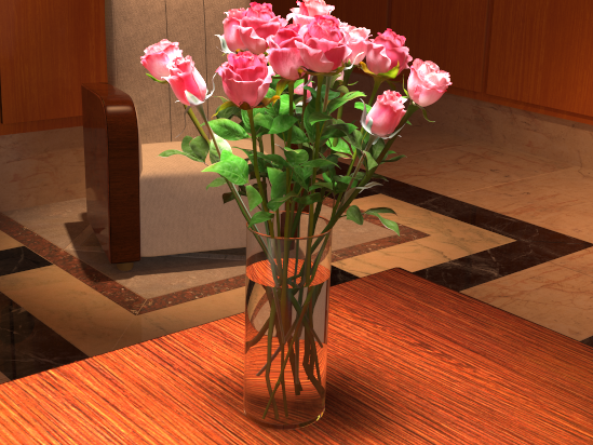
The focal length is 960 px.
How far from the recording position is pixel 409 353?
5.27 ft

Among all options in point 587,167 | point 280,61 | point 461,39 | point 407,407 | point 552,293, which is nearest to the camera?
point 280,61

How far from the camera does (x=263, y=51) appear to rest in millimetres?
1248

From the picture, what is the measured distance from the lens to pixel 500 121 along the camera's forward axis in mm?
5388

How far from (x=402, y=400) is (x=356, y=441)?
0.14m

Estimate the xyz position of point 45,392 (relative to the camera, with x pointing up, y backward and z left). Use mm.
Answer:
(-251, -1462, 368)

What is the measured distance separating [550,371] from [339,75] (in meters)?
0.64

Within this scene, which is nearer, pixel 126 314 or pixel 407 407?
pixel 407 407

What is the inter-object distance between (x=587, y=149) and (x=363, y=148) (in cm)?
397

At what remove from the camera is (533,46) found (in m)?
5.06

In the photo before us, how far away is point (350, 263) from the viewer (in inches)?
139

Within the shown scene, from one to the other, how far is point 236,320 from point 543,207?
2845mm

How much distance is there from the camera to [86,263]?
137 inches

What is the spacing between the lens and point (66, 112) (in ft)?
13.2

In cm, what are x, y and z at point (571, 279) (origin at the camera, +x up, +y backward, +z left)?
(-21, -343, -100)

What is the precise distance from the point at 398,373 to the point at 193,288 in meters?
1.80

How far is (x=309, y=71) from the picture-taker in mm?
1134

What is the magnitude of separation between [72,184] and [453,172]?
6.13 feet

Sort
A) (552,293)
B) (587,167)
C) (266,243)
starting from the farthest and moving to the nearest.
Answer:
(587,167)
(552,293)
(266,243)

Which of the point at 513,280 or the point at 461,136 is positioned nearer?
the point at 513,280

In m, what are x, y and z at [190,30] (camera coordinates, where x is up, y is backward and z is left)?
(0.73, -3.64, 0.40)

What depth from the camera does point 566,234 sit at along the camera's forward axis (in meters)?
3.92

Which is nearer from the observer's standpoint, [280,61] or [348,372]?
[280,61]
